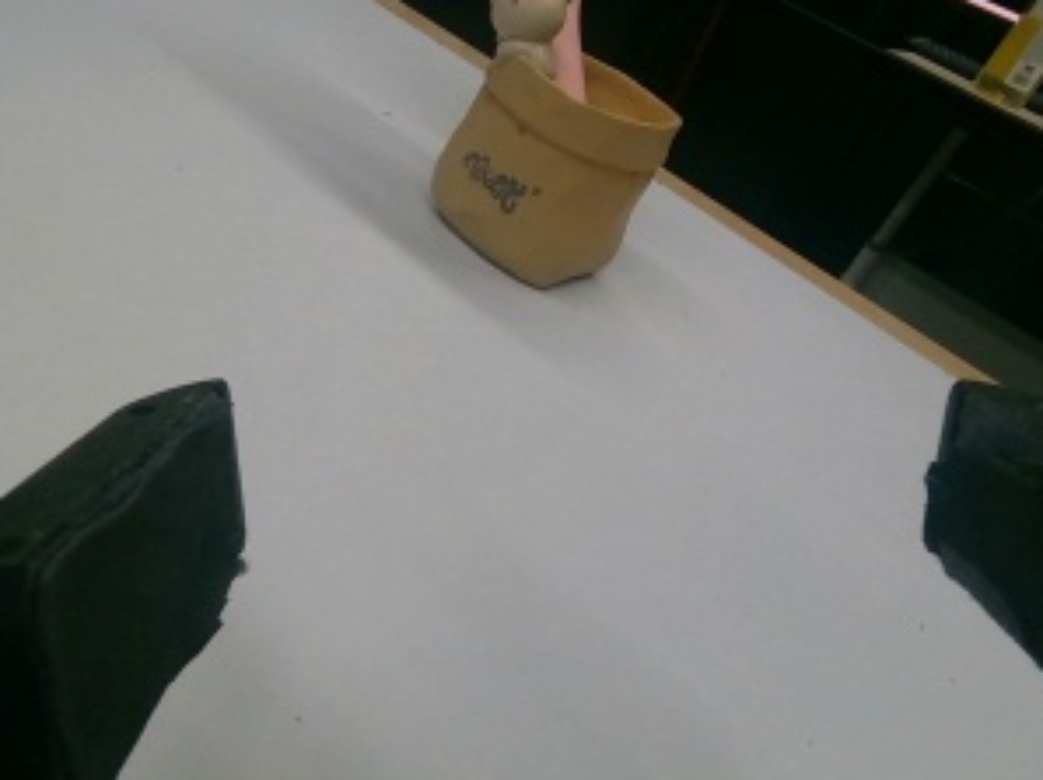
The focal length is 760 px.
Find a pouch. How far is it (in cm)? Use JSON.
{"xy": [551, 159], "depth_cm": 28.3}
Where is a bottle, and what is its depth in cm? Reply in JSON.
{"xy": [1037, 36], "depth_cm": 109.9}
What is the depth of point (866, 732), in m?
0.19
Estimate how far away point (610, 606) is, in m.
0.19
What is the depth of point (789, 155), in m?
1.72
